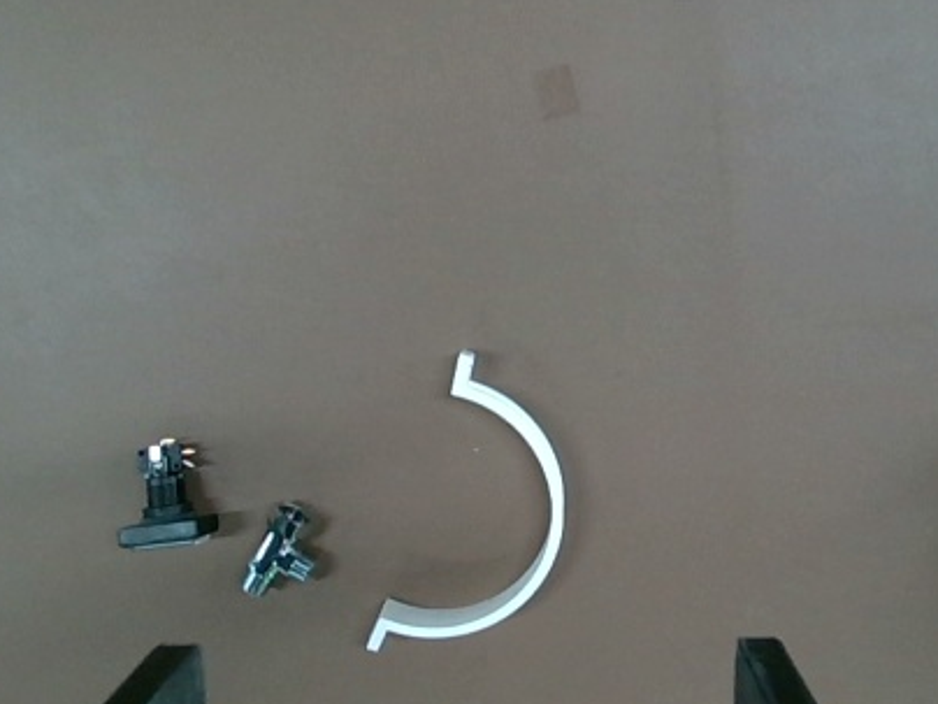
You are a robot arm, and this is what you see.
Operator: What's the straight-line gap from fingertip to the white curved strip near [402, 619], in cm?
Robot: About 42.6 centimeters
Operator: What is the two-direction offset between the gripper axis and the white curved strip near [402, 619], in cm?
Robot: Left by 7.2 centimeters / down by 16.0 centimeters
